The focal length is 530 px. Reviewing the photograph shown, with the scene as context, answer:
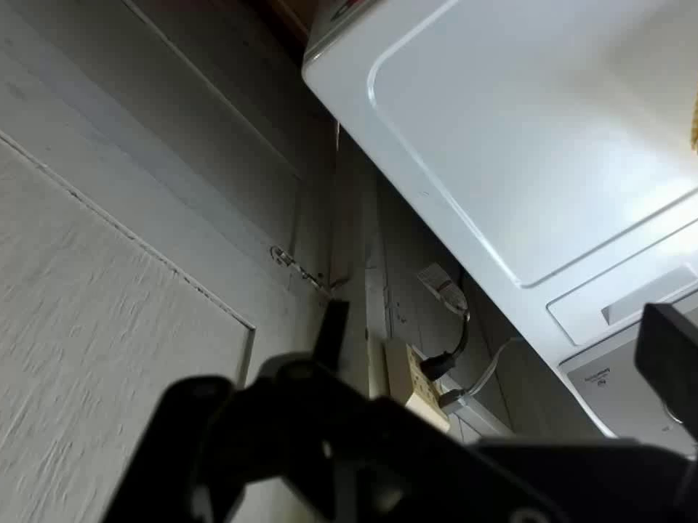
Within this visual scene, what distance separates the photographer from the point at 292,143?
0.903 meters

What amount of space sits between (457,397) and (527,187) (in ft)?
0.869

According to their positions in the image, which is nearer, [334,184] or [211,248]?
[211,248]

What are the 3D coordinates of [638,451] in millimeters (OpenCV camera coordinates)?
(51, 34, 91)

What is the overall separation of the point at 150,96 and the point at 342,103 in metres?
0.318

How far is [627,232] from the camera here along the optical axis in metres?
0.546

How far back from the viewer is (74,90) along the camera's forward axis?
55.9cm

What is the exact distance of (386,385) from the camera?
2.043 ft

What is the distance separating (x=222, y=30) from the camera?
880 millimetres

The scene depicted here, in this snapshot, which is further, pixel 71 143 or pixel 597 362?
pixel 597 362

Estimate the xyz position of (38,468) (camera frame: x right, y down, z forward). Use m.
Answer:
(-0.204, 0.137, 0.371)

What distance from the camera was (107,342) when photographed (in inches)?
17.87

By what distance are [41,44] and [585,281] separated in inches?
24.61

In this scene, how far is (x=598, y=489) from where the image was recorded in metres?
0.082

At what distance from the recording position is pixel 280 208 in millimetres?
776

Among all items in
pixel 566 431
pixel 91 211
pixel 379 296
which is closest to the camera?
pixel 91 211

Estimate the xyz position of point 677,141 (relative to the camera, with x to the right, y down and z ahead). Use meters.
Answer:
(0.302, -0.111, 0.469)

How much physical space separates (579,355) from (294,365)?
0.655m

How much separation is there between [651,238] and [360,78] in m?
0.363

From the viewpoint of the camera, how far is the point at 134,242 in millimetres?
527

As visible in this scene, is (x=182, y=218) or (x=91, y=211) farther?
(x=182, y=218)

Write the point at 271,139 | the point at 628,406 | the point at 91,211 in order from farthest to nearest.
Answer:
the point at 271,139 > the point at 628,406 > the point at 91,211

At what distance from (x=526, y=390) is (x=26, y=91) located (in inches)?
37.47
